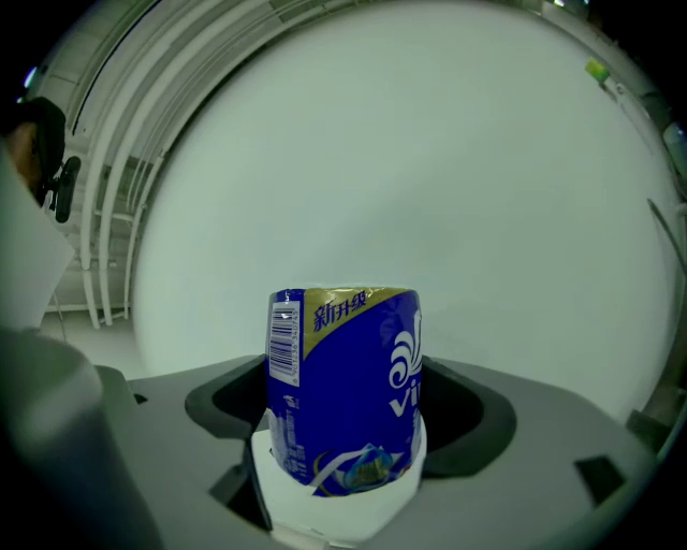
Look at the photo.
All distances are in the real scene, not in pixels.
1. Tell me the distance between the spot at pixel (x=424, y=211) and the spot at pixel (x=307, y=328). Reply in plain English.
The distance is about 192 millimetres.
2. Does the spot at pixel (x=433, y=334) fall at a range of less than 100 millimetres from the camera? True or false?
False
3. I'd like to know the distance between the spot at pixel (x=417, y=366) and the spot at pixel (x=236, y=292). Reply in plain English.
327 millimetres or so.
